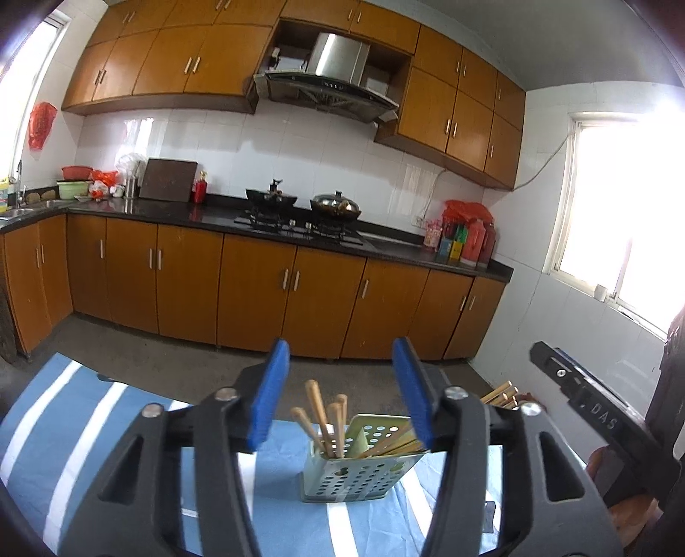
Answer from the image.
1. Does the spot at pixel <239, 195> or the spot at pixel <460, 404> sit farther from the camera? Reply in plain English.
The spot at pixel <239, 195>, by depth.
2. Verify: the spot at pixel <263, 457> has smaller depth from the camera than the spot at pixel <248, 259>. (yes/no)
yes
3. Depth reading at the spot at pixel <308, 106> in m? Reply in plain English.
The depth is 1.51m.
